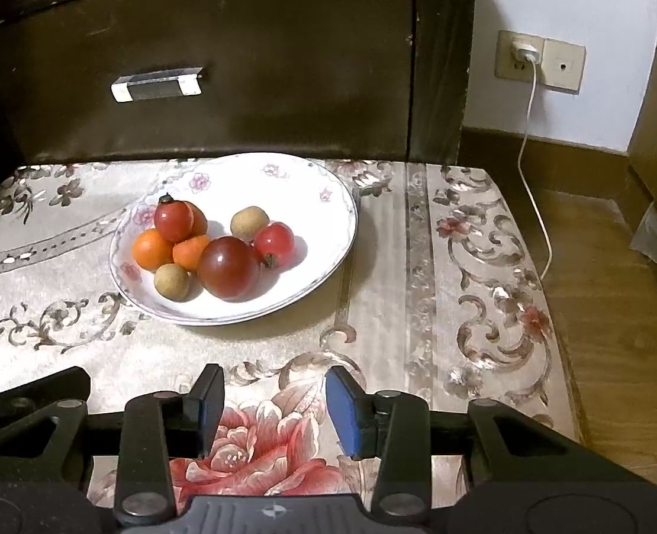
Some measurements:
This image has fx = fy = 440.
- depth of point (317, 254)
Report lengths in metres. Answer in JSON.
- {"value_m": 0.306}
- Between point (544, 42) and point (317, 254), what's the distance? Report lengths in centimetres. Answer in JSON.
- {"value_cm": 61.7}
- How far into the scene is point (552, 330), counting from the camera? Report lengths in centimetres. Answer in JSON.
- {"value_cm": 26.3}
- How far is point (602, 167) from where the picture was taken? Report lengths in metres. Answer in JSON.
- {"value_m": 0.746}
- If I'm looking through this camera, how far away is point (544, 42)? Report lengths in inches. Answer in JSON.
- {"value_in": 24.2}
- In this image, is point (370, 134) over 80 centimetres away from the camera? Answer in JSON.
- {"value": false}
